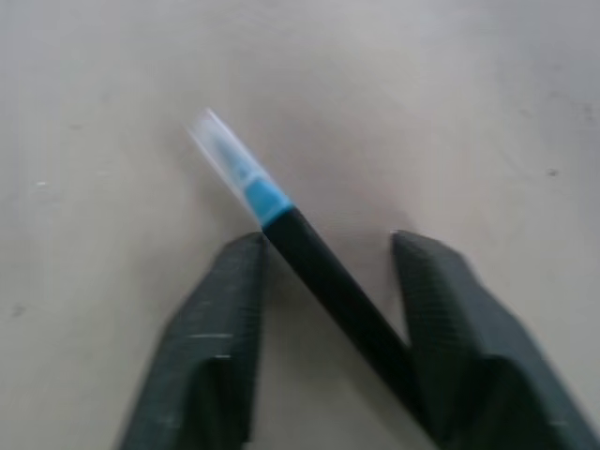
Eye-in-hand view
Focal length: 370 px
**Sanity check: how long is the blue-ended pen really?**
about 9.2 centimeters

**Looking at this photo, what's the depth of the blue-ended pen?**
about 9.4 centimeters

